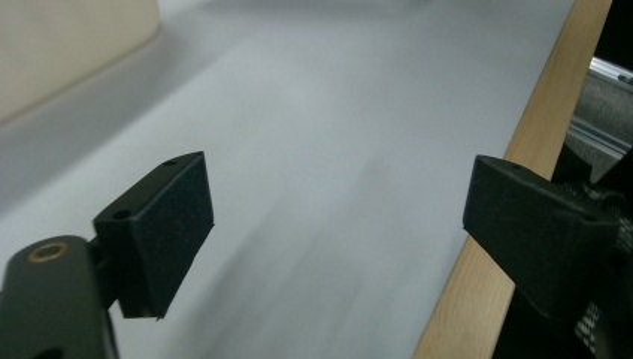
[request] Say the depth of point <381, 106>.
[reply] 17.9 centimetres
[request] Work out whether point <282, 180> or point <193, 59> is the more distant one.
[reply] point <193, 59>
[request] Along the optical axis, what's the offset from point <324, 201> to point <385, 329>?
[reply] -2.4 centimetres
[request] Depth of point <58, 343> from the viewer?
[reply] 4.5 centimetres
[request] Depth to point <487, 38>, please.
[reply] 23.0 centimetres
